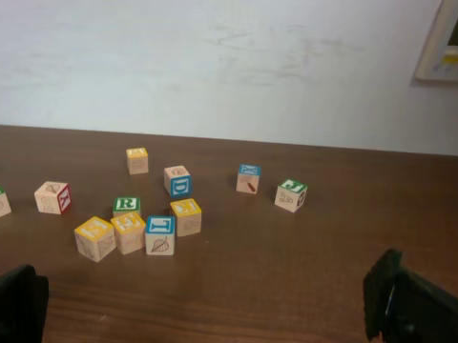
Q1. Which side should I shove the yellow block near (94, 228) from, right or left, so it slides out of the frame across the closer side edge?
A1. Right.

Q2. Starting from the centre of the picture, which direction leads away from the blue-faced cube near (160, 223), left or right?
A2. Right.

